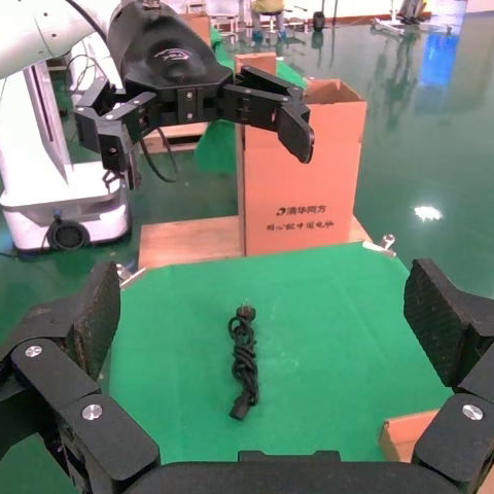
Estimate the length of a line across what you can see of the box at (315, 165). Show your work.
True size: about 41.4 cm
Endpoints: (242, 169), (358, 164)
Size in pixels = sqrt((358 - 242)^2 + (169 - 164)^2) = 116 px
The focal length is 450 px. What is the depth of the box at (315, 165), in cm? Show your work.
Depth = focal length * true size / size in pixels = 450 * 41.4 / 116 = 160.6 cm
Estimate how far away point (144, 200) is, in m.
2.821
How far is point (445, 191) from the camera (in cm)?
254.1
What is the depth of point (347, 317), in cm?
83.2
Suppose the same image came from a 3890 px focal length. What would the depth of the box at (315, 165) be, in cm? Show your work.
Depth = focal length * true size / size in pixels = 3890 * 41.4 / 116 = 1388.3 cm
